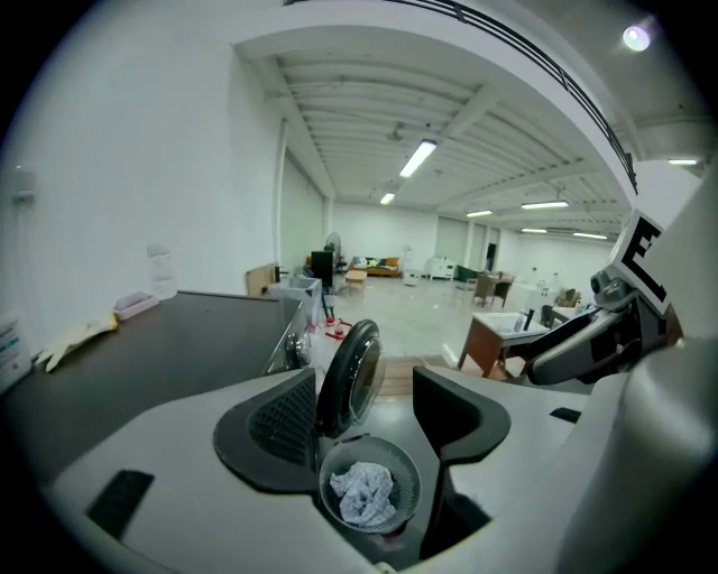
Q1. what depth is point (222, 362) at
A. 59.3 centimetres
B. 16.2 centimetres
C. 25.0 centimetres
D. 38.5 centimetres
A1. B

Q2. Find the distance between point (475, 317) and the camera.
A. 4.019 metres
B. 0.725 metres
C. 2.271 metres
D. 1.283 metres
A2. D

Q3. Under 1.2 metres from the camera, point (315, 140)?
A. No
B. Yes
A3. A

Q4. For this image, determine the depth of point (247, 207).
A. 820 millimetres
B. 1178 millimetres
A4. B

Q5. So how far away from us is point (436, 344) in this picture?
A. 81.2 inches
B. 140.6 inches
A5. A

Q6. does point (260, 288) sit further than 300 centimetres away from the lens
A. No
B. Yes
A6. A

